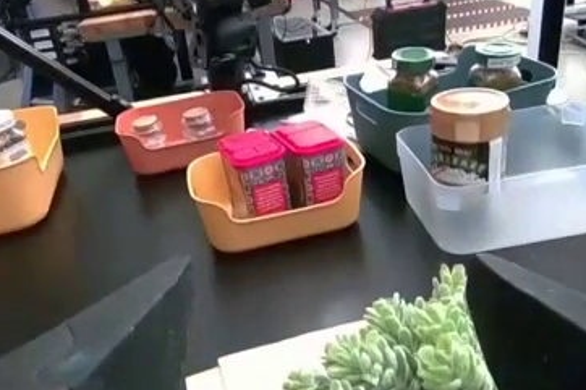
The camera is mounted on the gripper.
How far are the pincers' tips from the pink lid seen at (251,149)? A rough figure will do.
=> 0.35 meters
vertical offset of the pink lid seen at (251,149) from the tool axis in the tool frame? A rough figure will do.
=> 0.07 meters down
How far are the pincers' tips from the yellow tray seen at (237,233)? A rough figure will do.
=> 0.34 meters
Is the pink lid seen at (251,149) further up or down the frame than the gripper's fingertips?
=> up
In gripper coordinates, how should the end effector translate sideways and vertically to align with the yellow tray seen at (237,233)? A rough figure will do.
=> 0.05 meters left and 0.14 meters down
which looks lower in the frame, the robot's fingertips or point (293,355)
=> point (293,355)
